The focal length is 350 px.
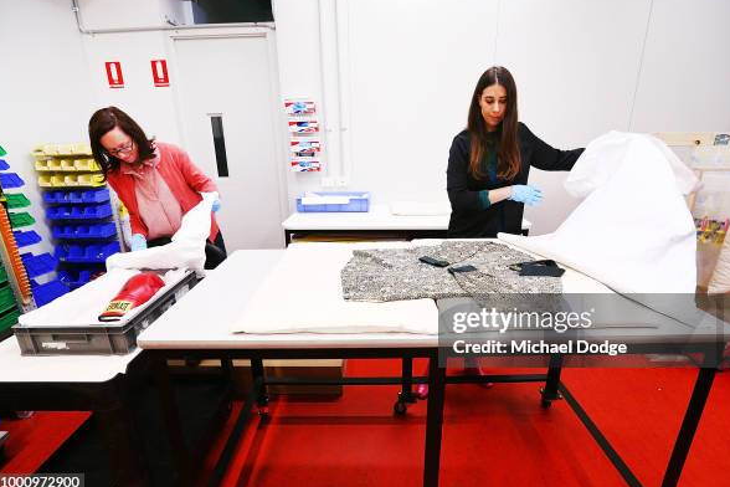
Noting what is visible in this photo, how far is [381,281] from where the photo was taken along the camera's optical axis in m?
1.01

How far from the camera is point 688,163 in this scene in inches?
82.2

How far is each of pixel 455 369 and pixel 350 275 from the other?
4.18 ft

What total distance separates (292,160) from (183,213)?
1182 millimetres

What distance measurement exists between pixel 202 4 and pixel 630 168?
14.2ft

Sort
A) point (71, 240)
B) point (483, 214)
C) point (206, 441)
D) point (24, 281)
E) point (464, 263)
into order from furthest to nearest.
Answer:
point (71, 240), point (24, 281), point (483, 214), point (206, 441), point (464, 263)

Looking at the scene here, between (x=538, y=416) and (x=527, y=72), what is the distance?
2.25 metres

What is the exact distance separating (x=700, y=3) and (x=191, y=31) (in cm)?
376

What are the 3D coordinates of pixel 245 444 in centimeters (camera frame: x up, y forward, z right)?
(-89, 156, -53)

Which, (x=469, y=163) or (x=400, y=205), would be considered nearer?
(x=469, y=163)

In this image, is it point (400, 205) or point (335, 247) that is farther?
point (400, 205)

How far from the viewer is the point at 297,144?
8.93 feet

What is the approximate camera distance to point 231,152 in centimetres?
324

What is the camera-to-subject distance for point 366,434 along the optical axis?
5.19 feet

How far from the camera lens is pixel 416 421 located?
5.39ft

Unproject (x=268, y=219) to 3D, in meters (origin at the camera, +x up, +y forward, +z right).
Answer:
(0.23, 3.38, -0.92)

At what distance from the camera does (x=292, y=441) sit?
5.11ft

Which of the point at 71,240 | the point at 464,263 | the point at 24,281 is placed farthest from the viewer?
the point at 71,240

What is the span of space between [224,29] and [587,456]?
12.2ft

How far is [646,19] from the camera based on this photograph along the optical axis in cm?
240

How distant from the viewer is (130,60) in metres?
2.98

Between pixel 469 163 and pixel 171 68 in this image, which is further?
pixel 171 68

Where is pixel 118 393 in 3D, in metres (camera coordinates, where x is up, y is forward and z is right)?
(-0.35, 0.83, -0.58)
